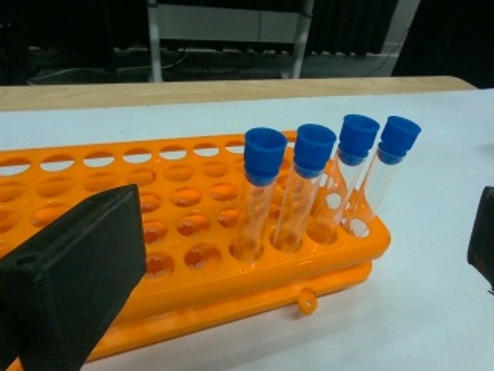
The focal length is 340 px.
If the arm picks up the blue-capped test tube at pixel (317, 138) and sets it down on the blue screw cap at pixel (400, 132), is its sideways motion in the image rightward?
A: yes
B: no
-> A
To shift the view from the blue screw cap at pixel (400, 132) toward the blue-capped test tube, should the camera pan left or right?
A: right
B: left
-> B
